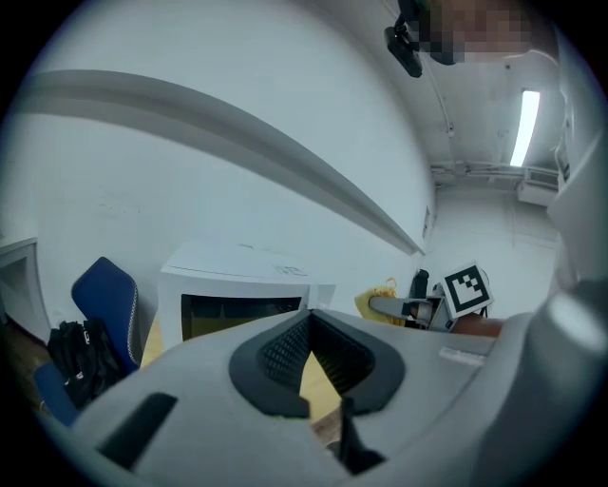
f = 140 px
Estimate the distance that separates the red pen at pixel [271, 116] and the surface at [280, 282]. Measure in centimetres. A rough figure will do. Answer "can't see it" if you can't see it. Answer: can't see it
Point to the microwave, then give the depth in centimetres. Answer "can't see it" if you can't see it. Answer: [238, 284], 26 centimeters
